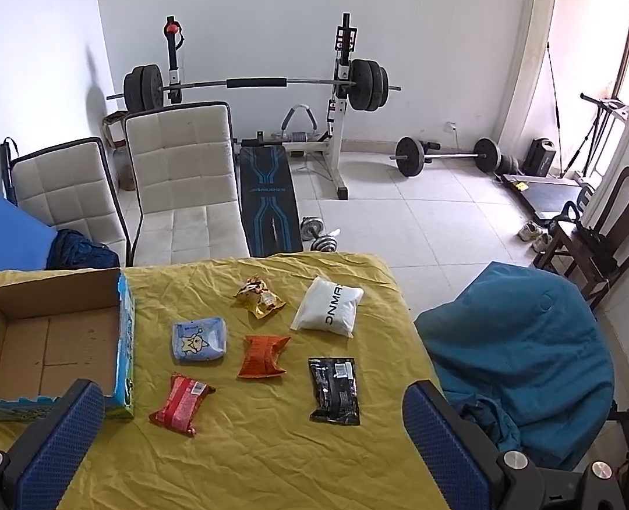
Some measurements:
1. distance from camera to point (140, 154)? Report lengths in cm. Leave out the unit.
115.7
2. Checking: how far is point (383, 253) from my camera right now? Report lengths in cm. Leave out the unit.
187.9
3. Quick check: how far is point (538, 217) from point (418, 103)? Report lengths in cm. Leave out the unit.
118.6
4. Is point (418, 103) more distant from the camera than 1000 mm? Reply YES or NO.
YES.
